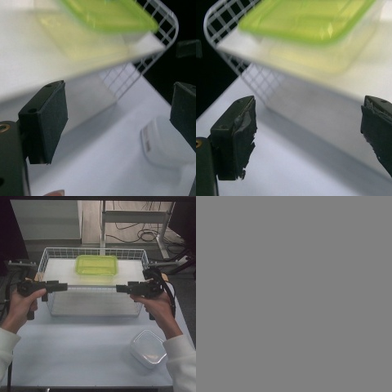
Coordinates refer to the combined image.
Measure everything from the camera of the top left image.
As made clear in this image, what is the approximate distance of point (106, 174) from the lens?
353mm

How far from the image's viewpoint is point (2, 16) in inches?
7.39

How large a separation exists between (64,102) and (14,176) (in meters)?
0.055

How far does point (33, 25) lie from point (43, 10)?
23 millimetres

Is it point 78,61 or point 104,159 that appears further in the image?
point 104,159

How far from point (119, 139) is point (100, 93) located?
129 millimetres

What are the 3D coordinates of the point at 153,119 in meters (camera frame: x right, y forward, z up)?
(0.139, 0.432, -0.054)

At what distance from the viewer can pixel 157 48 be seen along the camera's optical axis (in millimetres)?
328

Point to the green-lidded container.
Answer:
(109,13)

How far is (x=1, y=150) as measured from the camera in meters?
0.060

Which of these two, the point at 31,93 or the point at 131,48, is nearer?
the point at 31,93

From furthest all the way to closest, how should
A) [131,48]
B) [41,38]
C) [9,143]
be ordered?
[131,48]
[41,38]
[9,143]

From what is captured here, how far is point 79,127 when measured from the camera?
1.278ft

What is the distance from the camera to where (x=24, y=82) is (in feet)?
0.497

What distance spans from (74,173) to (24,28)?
25.3cm

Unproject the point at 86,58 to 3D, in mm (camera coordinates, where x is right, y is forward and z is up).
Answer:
(-13, 208, 46)

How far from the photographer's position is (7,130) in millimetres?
71

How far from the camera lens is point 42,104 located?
79mm
